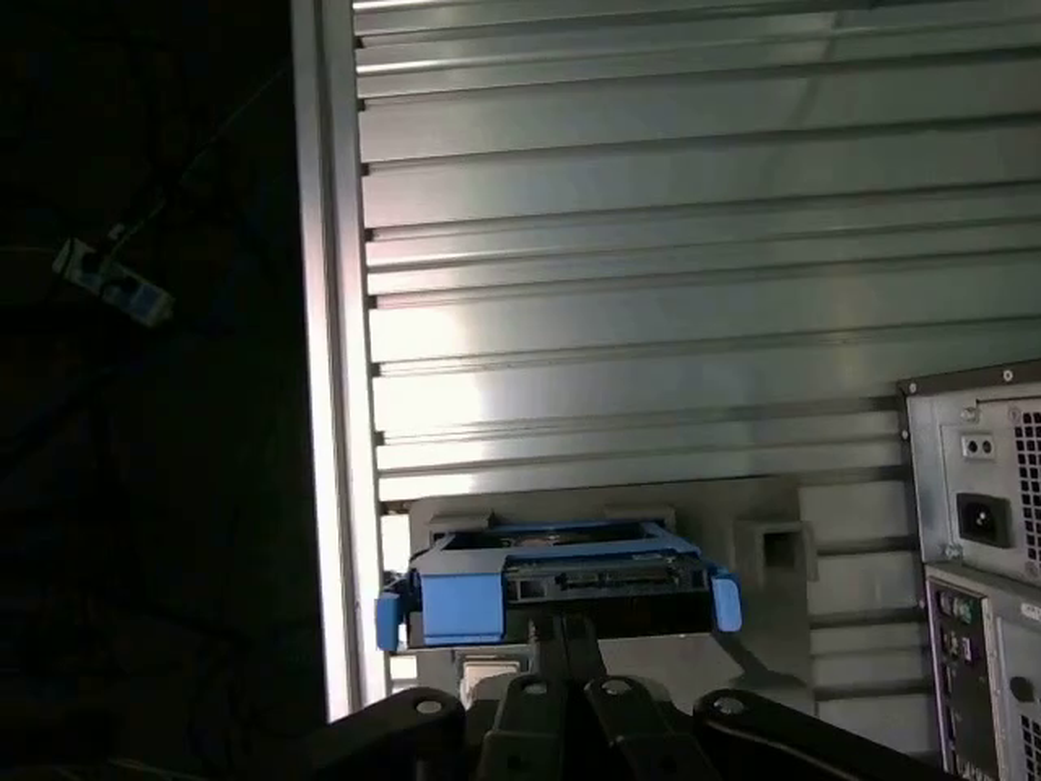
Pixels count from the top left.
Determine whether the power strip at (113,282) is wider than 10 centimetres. No
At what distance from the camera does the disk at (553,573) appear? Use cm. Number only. 21
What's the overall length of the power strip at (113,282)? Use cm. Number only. 25
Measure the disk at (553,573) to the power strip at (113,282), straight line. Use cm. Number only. 131
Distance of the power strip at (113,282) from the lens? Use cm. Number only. 122
